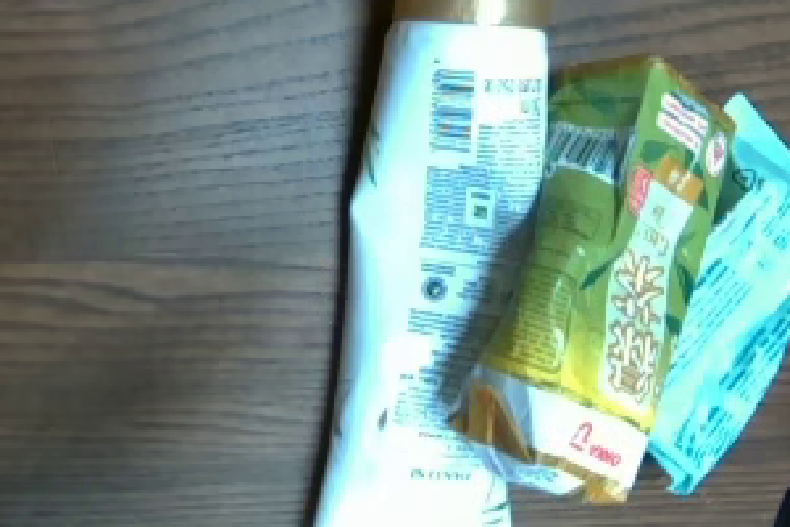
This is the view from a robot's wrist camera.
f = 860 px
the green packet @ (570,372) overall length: 134 mm
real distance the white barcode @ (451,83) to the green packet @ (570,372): 91 mm
